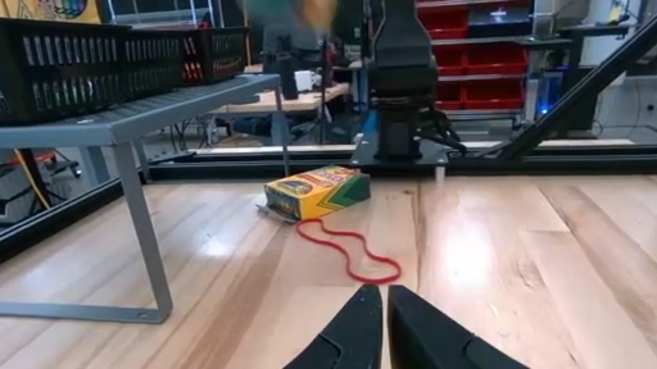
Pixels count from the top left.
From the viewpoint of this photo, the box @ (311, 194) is 43.2 cm away.
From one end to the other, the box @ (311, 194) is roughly 11.8 cm.
